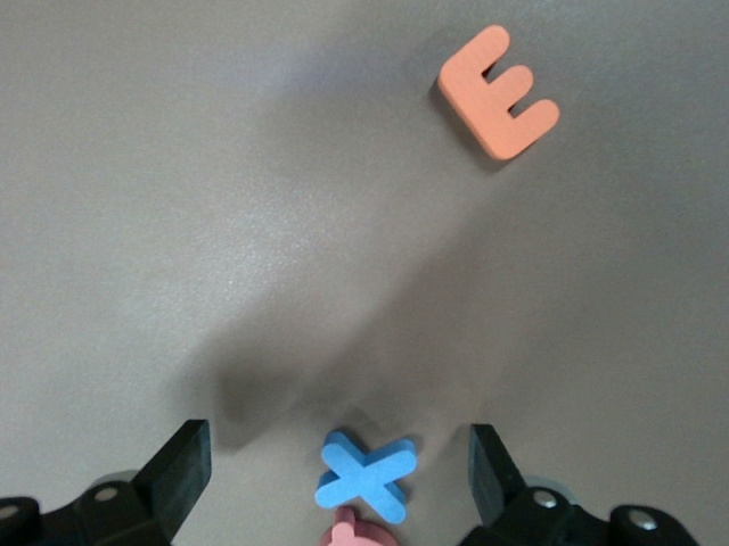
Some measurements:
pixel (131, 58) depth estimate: 12.8 centimeters
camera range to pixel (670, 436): 14.5 centimeters
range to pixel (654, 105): 12.3 centimeters
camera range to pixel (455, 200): 13.2 centimeters
